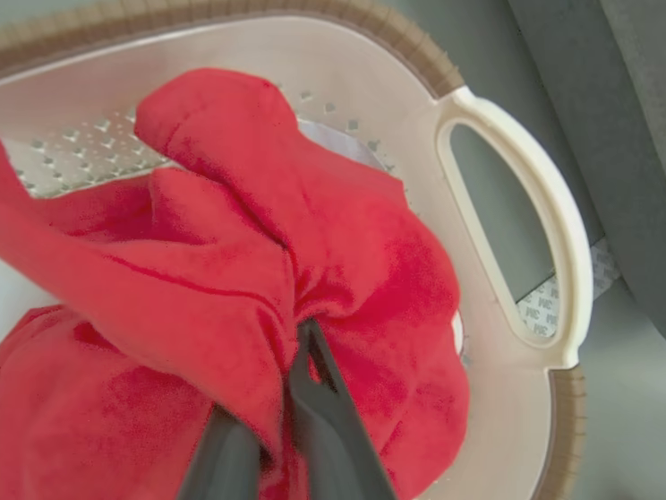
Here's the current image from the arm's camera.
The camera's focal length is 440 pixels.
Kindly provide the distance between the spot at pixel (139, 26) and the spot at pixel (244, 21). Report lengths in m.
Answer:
Straight line: 0.039 m.
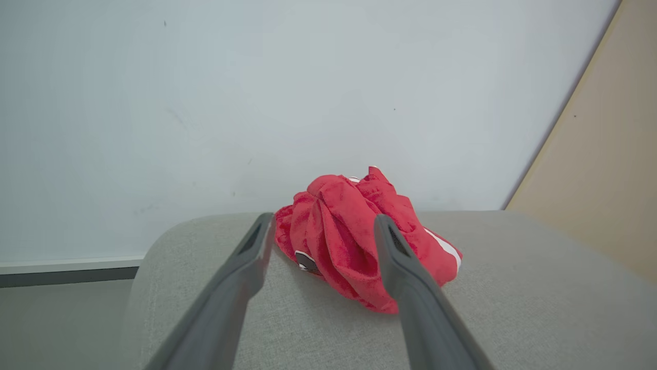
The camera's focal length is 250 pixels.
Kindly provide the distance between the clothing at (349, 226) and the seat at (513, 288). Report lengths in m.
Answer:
Straight line: 0.287 m.
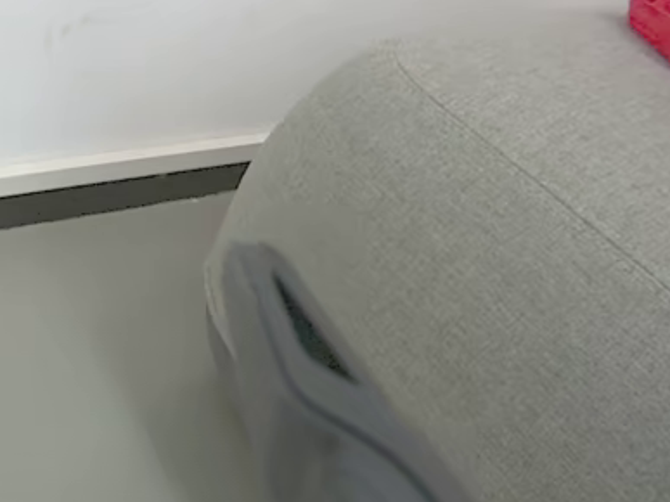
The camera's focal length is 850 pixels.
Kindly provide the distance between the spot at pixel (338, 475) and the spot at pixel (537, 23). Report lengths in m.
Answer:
Straight line: 0.530 m.
